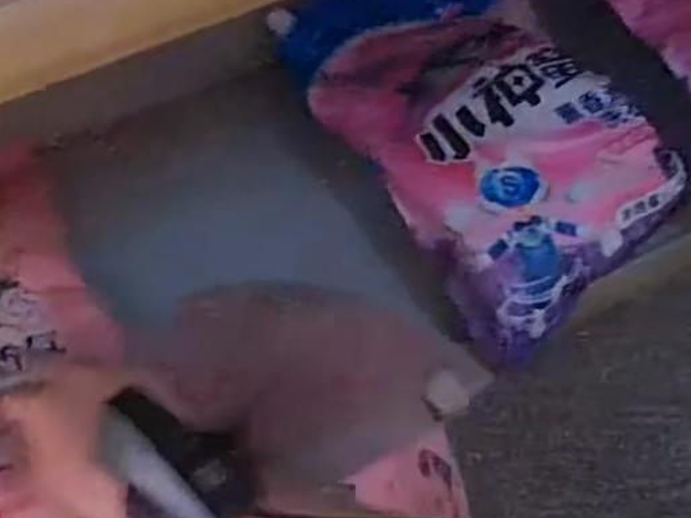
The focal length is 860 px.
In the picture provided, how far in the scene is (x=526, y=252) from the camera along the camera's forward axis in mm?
754

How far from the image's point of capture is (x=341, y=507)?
434 millimetres

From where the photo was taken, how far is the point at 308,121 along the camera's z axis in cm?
84.3

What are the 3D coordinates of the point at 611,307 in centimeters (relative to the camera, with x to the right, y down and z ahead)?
(25.0, 4.5, 83.8)

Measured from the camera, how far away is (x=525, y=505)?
83.4 cm

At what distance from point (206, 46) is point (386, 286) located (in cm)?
30.1

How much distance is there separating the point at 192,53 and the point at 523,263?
0.382 metres

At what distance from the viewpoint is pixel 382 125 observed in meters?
0.831

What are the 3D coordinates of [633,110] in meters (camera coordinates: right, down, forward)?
(0.260, -0.135, 0.802)

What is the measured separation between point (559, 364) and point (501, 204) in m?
0.197

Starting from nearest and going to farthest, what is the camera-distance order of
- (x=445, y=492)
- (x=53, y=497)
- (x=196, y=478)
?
1. (x=196, y=478)
2. (x=53, y=497)
3. (x=445, y=492)

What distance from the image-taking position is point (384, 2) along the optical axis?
0.903 metres

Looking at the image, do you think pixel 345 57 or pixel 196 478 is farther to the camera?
pixel 345 57

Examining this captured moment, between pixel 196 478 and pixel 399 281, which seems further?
pixel 399 281

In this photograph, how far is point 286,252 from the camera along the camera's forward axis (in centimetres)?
83.3

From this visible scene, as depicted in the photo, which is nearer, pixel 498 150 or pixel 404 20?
pixel 498 150

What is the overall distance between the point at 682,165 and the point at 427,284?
9.91 inches

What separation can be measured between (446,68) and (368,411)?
18.91 inches

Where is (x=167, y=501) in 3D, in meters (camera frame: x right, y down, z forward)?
(-0.070, 0.095, 0.337)

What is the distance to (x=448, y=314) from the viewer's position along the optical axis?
0.761 meters

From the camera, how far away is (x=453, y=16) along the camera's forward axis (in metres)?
0.896

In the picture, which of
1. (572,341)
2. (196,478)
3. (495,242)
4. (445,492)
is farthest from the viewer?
(572,341)

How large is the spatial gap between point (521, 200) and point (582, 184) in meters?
0.057
